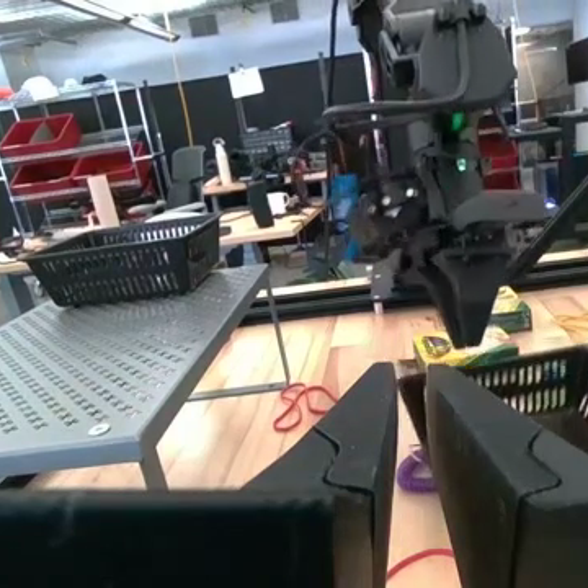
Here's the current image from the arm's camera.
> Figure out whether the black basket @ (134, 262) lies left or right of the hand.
Left
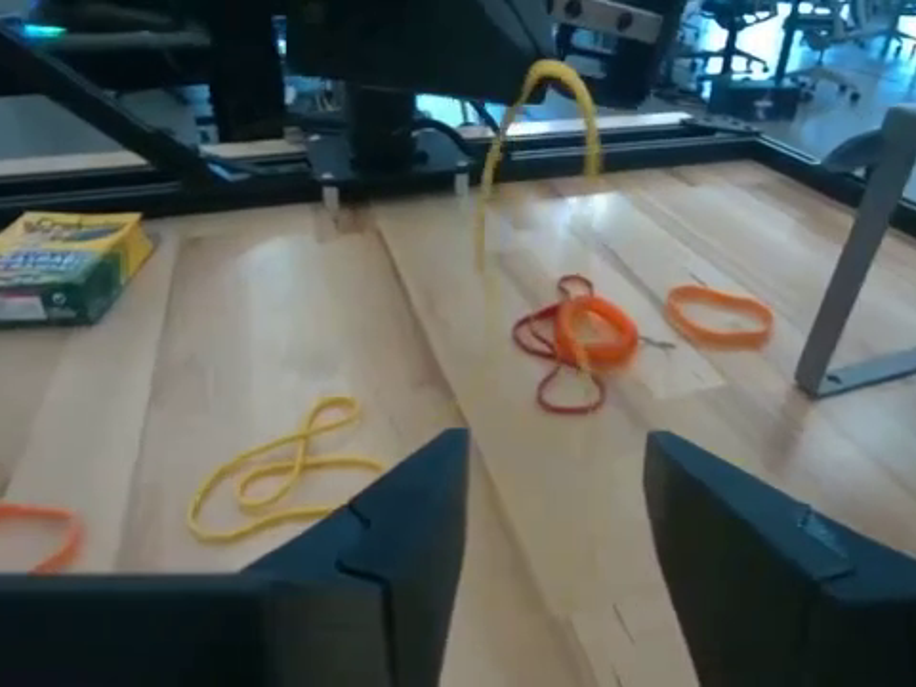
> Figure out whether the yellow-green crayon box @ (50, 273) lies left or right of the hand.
Left
